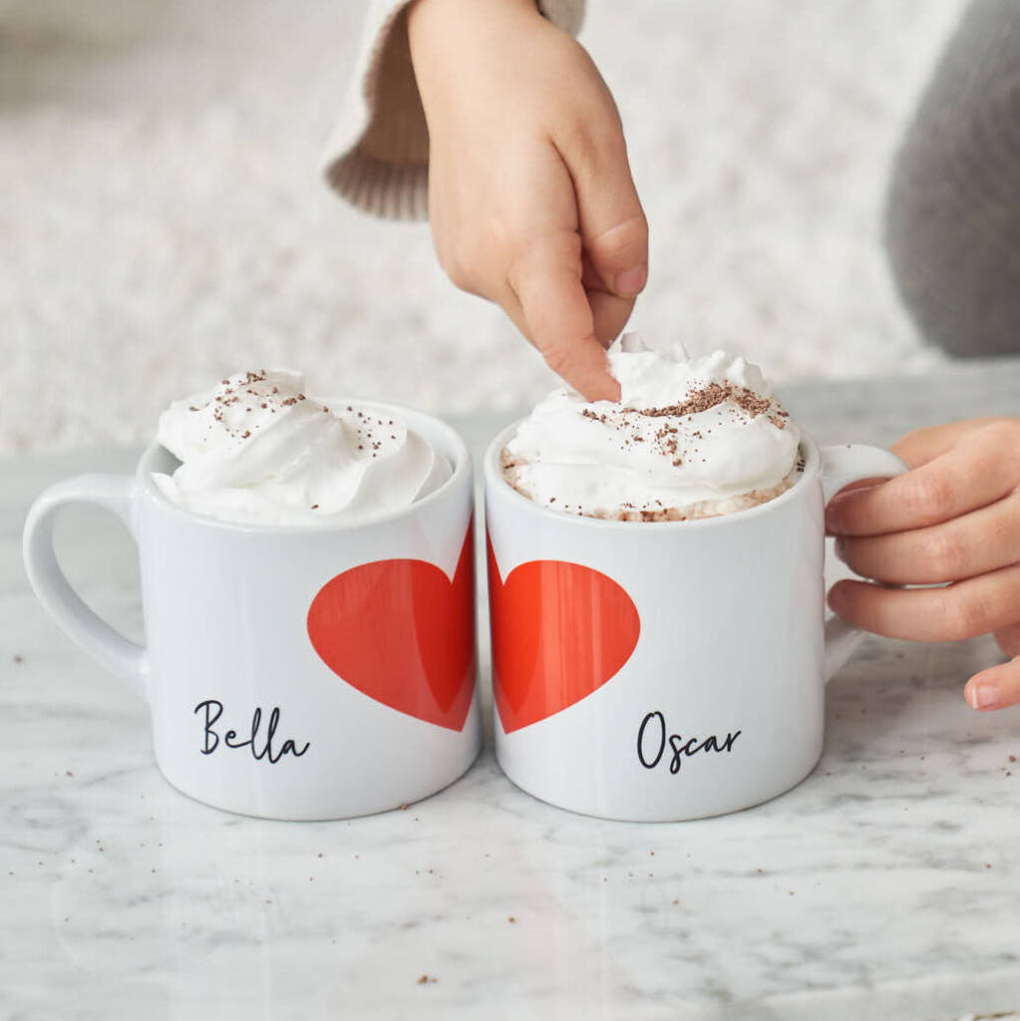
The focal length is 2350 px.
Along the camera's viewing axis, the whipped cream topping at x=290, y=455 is 51 cm out.
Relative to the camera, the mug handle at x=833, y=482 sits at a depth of 54 cm.
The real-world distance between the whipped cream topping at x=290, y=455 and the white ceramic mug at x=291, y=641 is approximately 4 cm.
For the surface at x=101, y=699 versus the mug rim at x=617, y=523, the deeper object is the surface at x=101, y=699.
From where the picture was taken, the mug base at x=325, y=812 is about 53 cm away.
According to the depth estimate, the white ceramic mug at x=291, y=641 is 51 cm from the camera.
